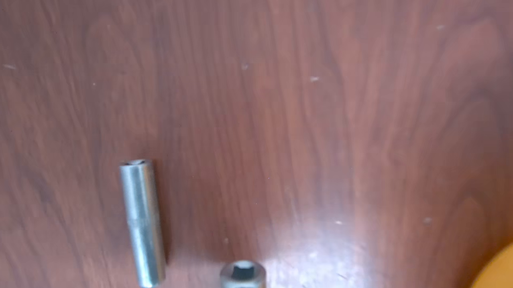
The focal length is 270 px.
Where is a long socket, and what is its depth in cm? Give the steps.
Pixel: (138, 181)
Edge pixels: (135, 160), (154, 286)
Size in the image = sqrt((154 - 135)**2 + (286 - 160)**2) = 127 px
Physical size ~ 5.0 cm
Distance from the camera = focal length * physical size / size in the image = 270 * 5.0 / 127 = 10.6 cm
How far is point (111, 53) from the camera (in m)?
0.102
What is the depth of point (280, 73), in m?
0.104
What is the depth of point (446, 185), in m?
0.113
